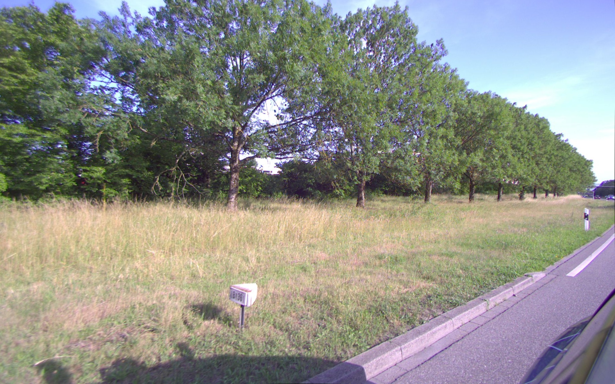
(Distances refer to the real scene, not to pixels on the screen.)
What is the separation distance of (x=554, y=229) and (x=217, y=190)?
2070 cm

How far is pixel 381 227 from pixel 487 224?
638 centimetres

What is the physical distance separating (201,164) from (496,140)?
2314 centimetres

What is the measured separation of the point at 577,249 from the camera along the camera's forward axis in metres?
8.65

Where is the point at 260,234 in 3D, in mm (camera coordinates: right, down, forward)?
(-1176, 1213, 8668)

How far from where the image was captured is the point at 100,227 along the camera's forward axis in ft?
25.0

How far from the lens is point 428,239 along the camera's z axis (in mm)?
9663

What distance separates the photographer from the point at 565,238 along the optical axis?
1036 cm

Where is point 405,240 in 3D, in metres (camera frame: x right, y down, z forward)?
(2.98, 1.46, 9.23)

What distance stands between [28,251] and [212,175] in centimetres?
1971

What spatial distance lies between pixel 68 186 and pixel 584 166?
68.5 metres

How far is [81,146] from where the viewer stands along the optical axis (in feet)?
53.0

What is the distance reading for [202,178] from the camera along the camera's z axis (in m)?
24.0

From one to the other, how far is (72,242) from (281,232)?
16.0ft

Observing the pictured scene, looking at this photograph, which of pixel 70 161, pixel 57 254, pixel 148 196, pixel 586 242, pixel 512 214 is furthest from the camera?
pixel 512 214

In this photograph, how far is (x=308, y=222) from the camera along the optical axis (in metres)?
9.82

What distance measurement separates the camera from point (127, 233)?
747 centimetres

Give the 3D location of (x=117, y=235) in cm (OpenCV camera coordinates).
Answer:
(-429, 105, 733)

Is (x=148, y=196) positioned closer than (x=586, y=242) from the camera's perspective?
No

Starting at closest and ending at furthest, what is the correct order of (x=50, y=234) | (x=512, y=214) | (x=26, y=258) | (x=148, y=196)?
(x=26, y=258) → (x=50, y=234) → (x=148, y=196) → (x=512, y=214)

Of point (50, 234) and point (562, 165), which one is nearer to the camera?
point (50, 234)

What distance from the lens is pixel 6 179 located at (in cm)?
1272

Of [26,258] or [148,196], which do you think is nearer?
[26,258]
